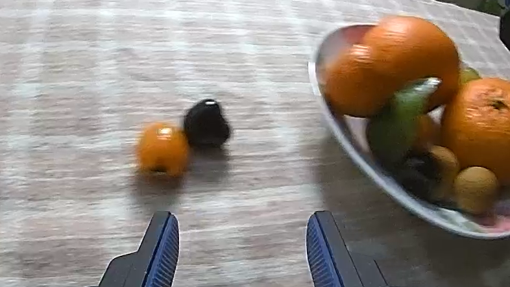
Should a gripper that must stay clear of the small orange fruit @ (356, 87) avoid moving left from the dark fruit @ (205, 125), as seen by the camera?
no

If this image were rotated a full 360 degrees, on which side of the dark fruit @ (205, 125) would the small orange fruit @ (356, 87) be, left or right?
right

